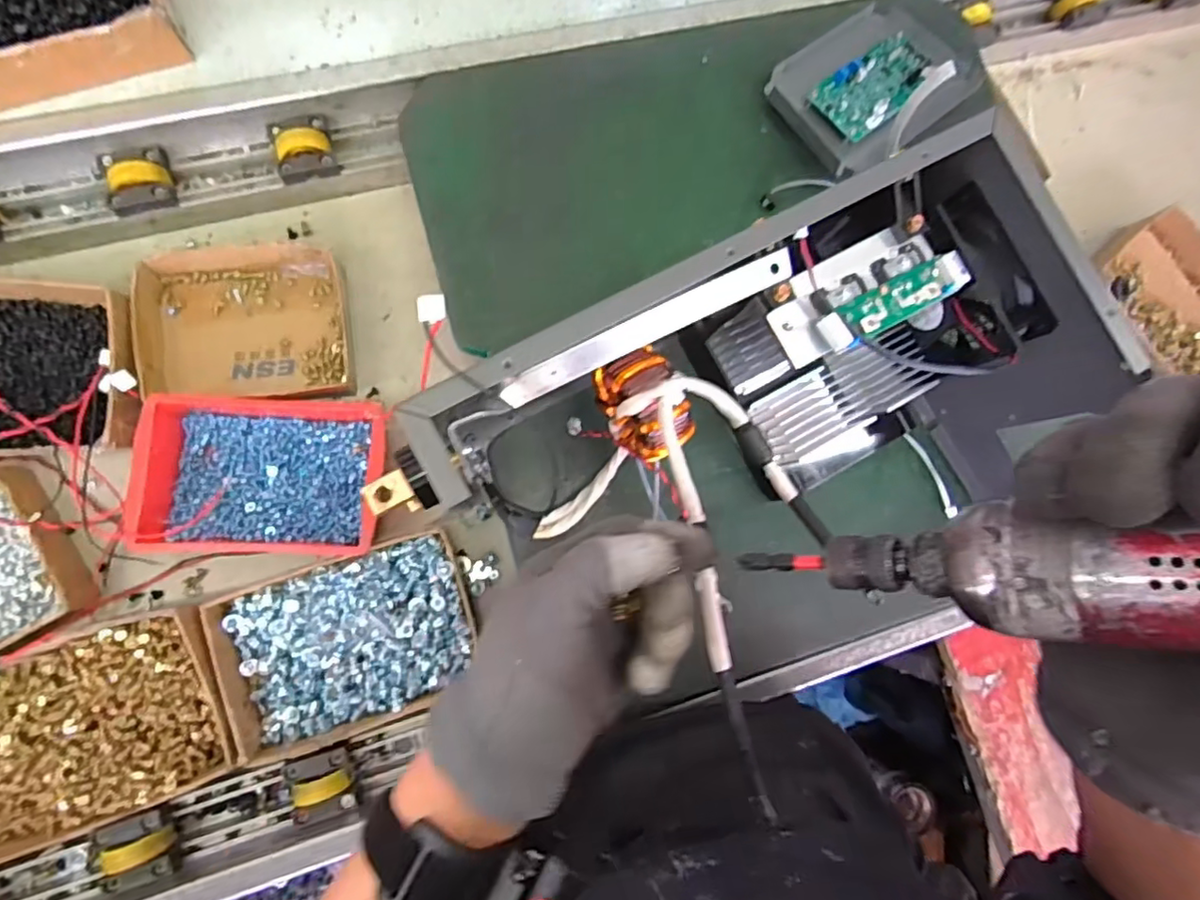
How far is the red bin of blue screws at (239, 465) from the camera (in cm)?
55.5
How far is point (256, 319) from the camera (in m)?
0.56
